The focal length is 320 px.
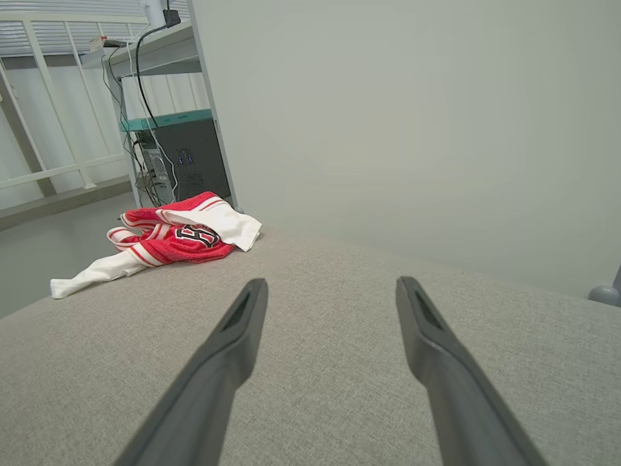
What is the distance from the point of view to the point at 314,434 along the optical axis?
0.181 m

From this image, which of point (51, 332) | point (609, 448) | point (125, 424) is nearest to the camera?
point (609, 448)

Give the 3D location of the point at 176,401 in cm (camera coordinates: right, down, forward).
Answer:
(-2.7, 3.4, 6.2)

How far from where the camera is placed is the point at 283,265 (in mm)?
399

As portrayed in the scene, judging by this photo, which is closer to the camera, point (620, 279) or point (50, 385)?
point (50, 385)

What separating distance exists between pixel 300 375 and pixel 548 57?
547 millimetres

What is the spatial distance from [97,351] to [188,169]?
5.563ft

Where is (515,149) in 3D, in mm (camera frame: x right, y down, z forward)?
(336, -138, 514)

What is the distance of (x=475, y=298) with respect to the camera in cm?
29.4

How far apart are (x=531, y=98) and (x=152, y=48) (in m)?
1.097

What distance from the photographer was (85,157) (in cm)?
229.0

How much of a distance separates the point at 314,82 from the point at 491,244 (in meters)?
0.505

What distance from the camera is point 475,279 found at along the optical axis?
1.084 ft

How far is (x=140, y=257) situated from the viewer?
0.422 meters

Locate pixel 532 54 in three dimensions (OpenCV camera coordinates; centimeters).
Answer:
(32.5, -26.1, 46.1)

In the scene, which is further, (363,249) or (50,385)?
(363,249)

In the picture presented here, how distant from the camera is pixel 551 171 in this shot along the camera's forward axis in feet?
1.611

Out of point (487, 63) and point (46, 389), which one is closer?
point (46, 389)

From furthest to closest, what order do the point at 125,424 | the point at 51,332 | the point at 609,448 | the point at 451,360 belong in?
the point at 51,332 → the point at 125,424 → the point at 609,448 → the point at 451,360

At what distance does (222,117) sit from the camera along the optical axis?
95.7 cm

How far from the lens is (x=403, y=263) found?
1.239 ft

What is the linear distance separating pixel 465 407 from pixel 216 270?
37.5 cm

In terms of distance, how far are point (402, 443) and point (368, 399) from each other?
0.035 meters
